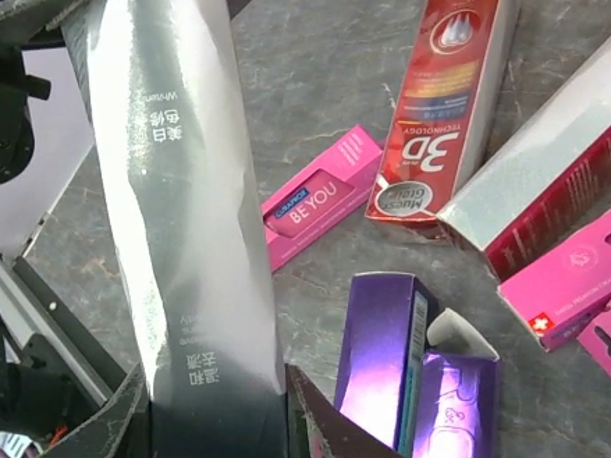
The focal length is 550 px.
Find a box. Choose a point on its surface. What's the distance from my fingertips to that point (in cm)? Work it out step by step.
Where the fingertips would meet: pixel (225, 378), depth: about 14.9 cm
Box: pixel (444, 113), depth: about 36.1 cm
Ahead = object depth - fingertip depth = 36.1 - 14.9 = 21.2 cm
Right of the fingertips: about 14.3 cm
Down from the fingertips: about -14.7 cm
Straight-line distance = sqrt(ahead^2 + right^2 + down^2) = sqrt(21.2^2 + 14.3^2 + (-14.7)^2) = 29.5 cm
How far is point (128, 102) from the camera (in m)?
0.120
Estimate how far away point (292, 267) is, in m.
0.437
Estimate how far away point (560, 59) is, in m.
0.365
